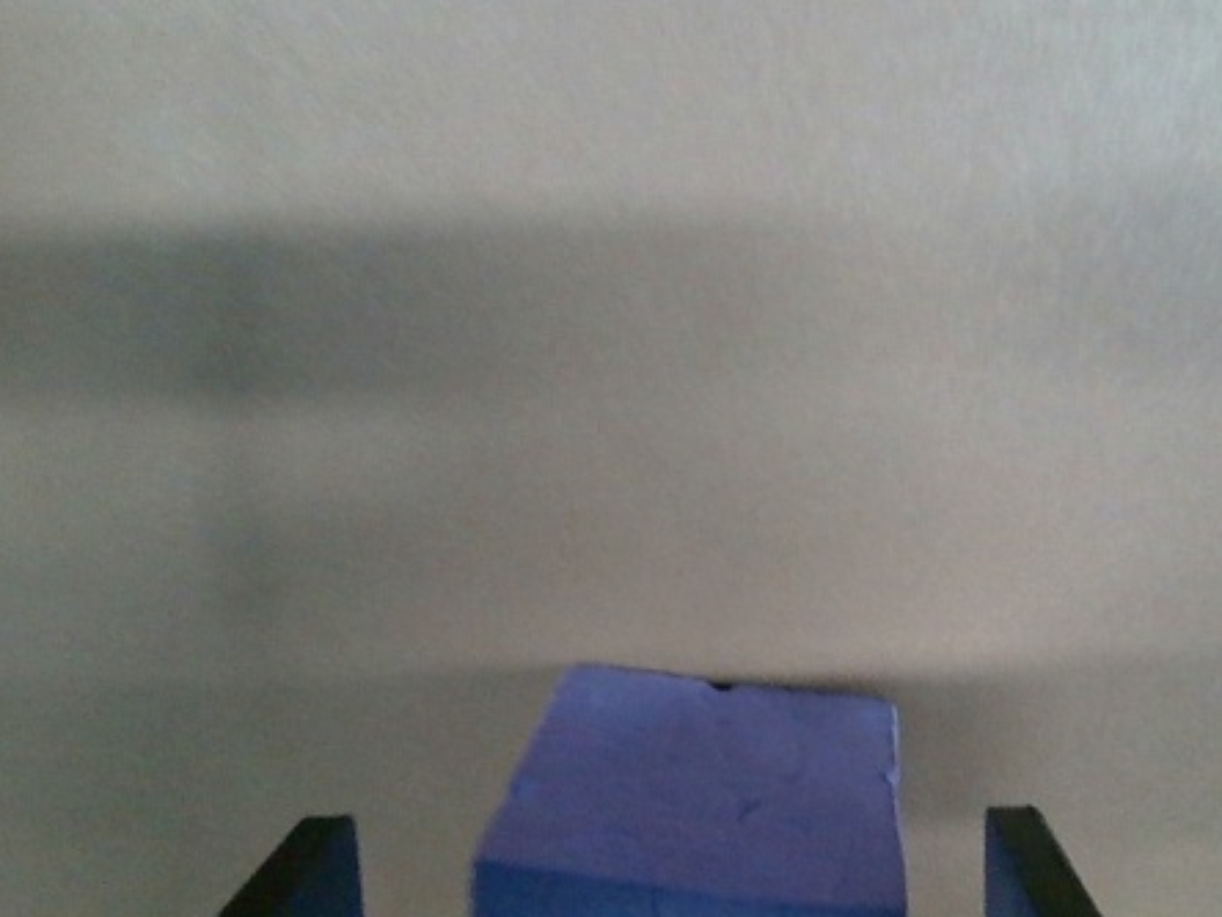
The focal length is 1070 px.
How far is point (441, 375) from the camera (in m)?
0.179
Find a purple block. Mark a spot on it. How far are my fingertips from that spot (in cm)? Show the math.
Where the fingertips would meet: at (676, 824), depth ≈ 16.4 cm
Purple block: at (689, 890), depth ≈ 13.2 cm
Forward = object depth - fingertip depth = 13.2 - 16.4 = -3.2 cm
Right of the fingertips ≈ 0.4 cm
Down from the fingertips ≈ -0.3 cm
Straight-line distance = √(forward² + right² + down²) = √((-3.2)² + 0.4² + (-0.3)²) = 3.2 cm
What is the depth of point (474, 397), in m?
0.180
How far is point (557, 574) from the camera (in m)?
0.187
